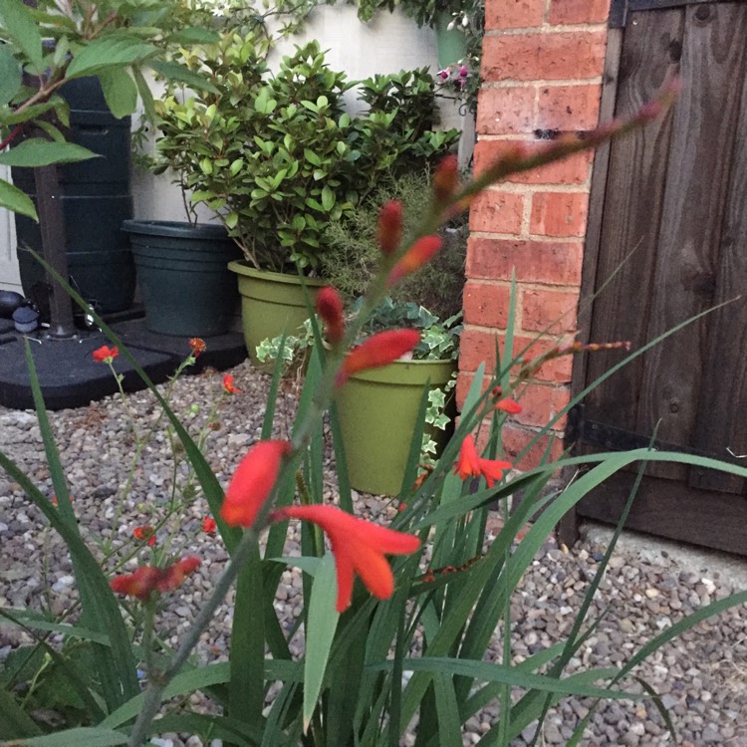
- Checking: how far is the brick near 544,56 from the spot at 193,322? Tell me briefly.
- Just about 1.36 m.
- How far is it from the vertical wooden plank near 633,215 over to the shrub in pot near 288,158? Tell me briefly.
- Around 0.93 m, point to point.
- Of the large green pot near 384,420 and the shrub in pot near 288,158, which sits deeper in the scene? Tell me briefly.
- The shrub in pot sits farther back.
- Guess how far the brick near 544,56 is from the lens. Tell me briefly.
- That's 1.89 m.
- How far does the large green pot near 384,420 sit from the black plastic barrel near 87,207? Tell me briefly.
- The distance is about 1.25 m.
